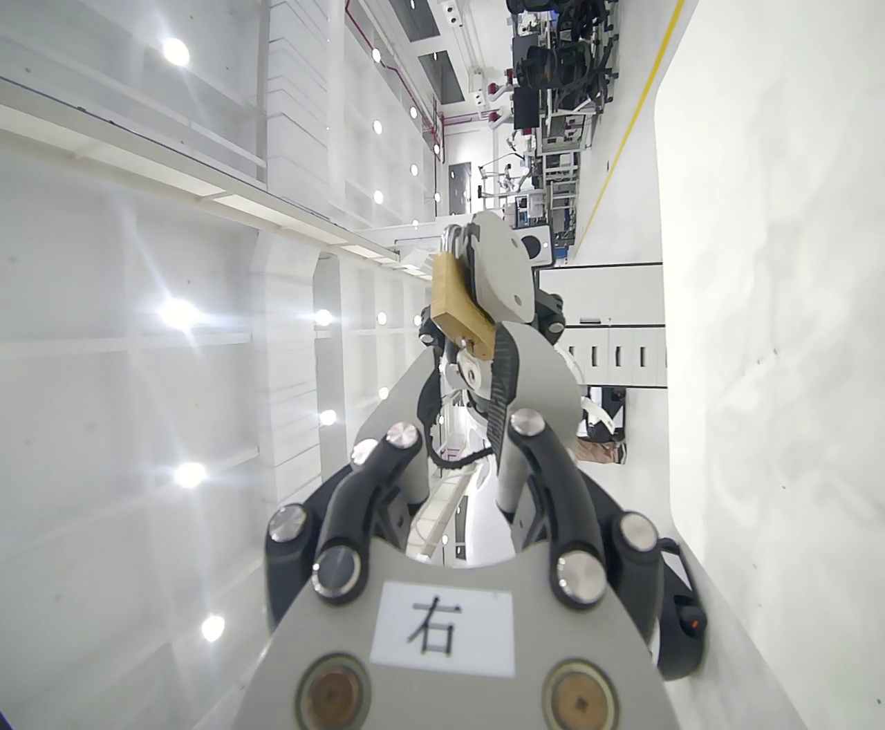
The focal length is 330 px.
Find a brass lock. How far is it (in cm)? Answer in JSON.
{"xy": [456, 307], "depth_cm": 17.3}
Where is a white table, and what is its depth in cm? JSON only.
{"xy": [776, 311], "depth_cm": 27.6}
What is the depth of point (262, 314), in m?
3.928
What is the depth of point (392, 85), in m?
6.130
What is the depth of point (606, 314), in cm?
199.4
